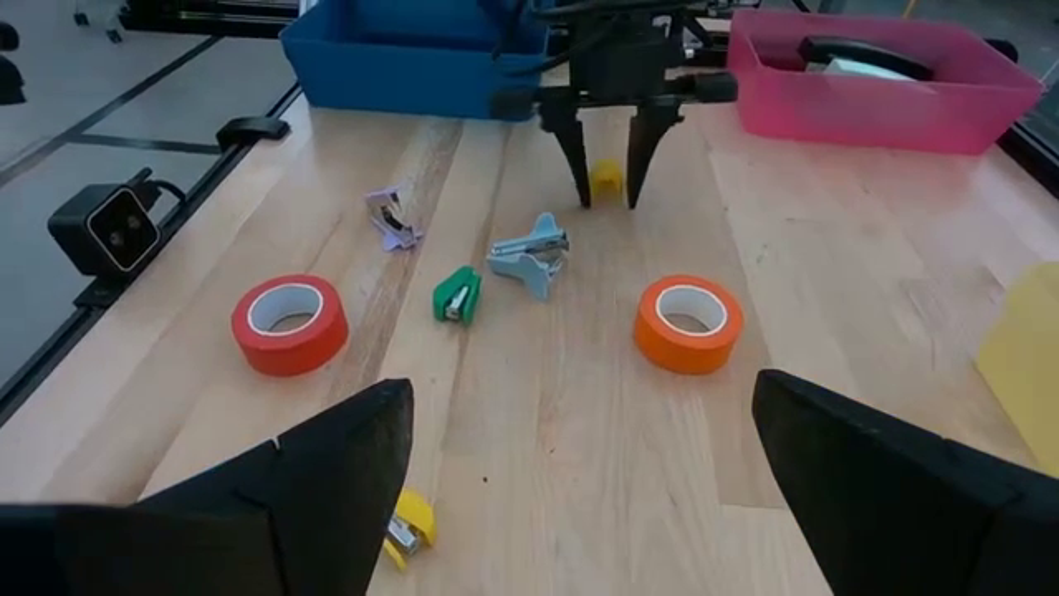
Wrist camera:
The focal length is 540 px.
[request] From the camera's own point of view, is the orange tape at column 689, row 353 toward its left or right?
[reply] right
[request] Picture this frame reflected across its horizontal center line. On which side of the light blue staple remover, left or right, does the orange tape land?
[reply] right
